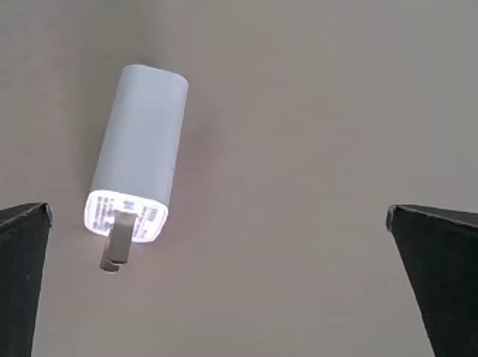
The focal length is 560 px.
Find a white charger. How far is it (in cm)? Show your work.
Location: (129, 199)
Opposite edges: (99, 160), (172, 180)
Apparent size = sqrt((172 - 99)**2 + (180 - 160)**2) = 76 px
Actual size ~ 2.4 cm
Depth = focal length * actual size / apparent size = 560 * 2.4 / 76 = 17.7 cm
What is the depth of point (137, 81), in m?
0.185
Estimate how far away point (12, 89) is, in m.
0.215
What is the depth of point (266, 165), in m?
0.219
